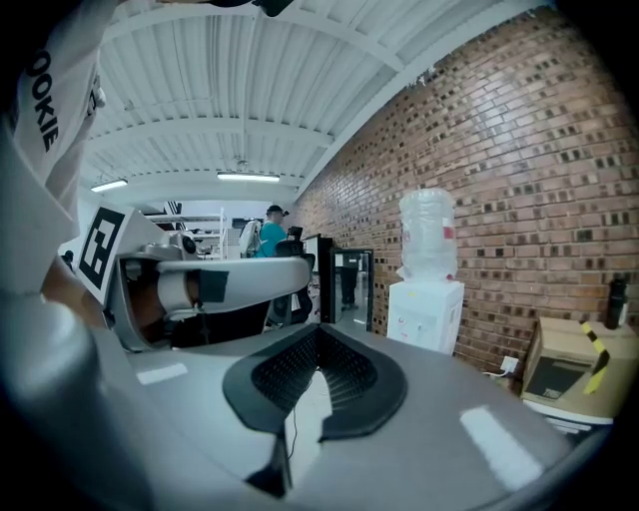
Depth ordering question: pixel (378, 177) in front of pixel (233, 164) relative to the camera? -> Yes.
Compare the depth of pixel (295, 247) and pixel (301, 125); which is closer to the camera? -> Looks like pixel (295, 247).
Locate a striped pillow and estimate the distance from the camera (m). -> I don't see any striped pillow in this image.
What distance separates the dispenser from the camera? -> It's 0.528 m away.
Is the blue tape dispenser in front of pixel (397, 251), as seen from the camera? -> This photo doesn't show any blue tape dispenser.
